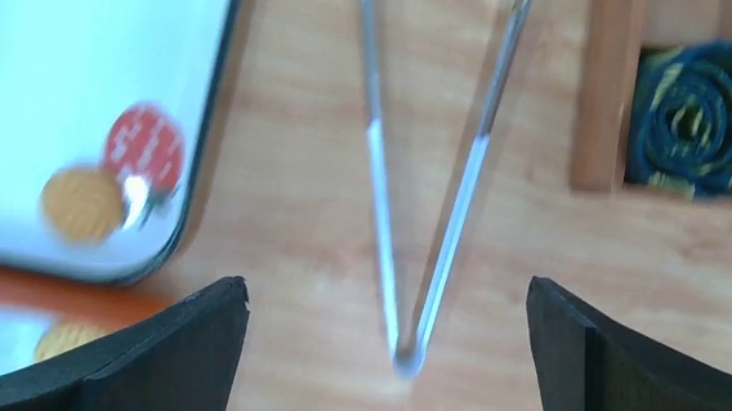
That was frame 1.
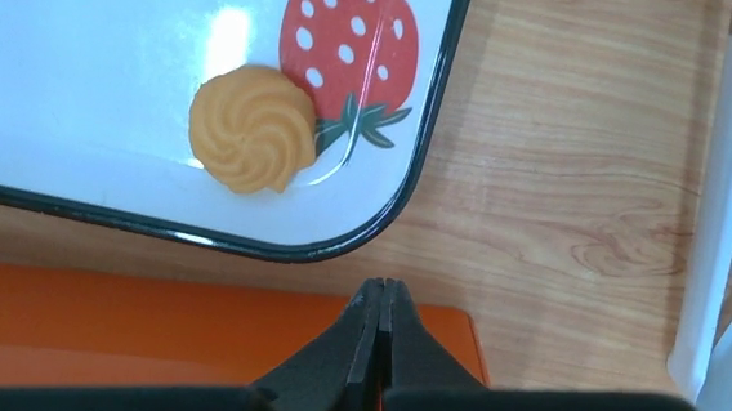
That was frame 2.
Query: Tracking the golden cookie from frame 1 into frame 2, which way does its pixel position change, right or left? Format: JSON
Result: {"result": "right"}
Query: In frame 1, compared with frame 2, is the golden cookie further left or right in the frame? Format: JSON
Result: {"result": "left"}
